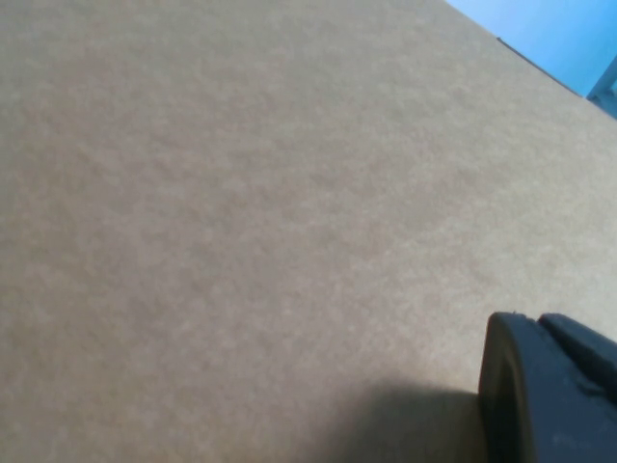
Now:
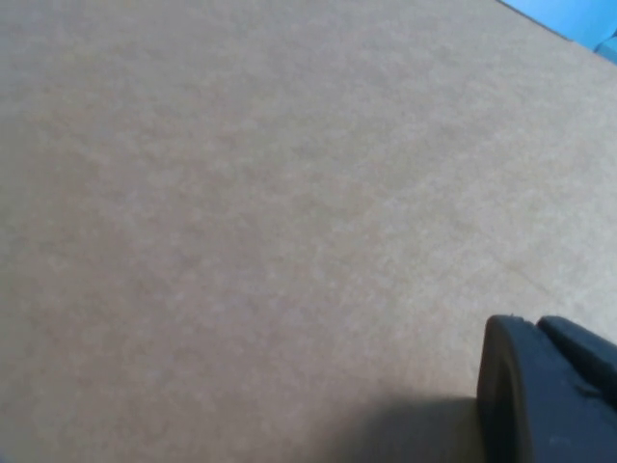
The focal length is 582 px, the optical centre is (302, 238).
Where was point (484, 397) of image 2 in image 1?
on the gripper
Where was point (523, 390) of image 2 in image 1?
on the gripper
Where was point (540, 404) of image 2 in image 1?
on the gripper
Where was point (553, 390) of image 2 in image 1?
on the gripper
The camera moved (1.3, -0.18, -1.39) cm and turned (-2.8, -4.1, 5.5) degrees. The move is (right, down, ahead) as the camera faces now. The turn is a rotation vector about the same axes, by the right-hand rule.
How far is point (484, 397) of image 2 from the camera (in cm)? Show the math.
In image 1: it moves with the camera, so can't triangulate
Depth by eye ≈ 11.4 cm
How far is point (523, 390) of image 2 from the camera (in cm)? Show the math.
In image 1: it moves with the camera, so can't triangulate
Depth by eye ≈ 8.7 cm
